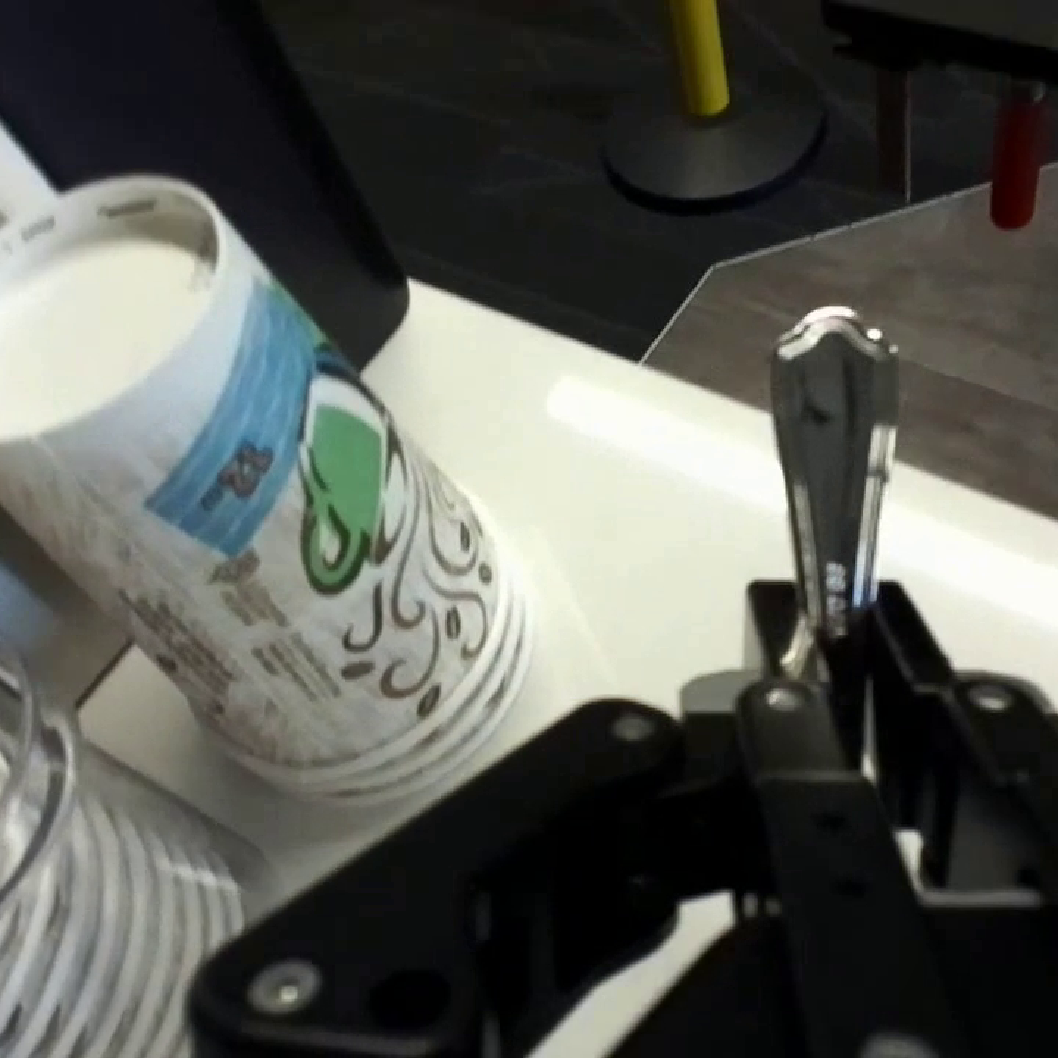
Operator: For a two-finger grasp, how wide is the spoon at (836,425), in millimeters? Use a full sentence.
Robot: Width-wise, the spoon at (836,425) comes in at 16 mm.
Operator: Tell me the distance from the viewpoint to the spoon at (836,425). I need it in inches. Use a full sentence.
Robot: The camera sees the spoon at (836,425) at a depth of 6.4 in.
